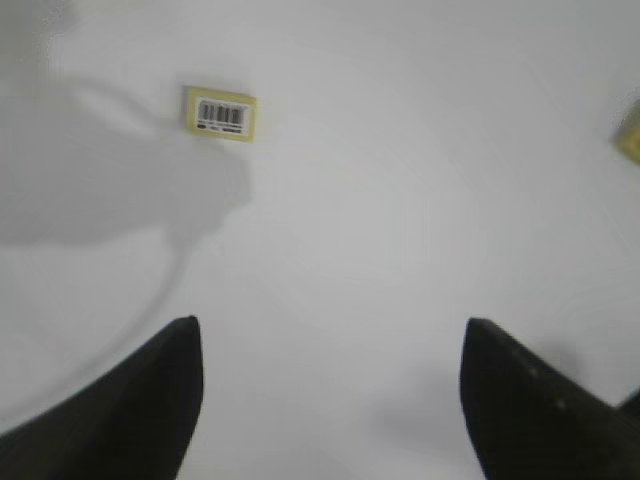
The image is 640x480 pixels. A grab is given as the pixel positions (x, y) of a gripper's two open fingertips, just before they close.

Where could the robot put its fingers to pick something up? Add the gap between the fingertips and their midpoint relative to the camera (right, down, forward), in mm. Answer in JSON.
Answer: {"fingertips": [[217, 161], [227, 68]], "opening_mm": 45, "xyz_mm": [-48, -53, 244]}

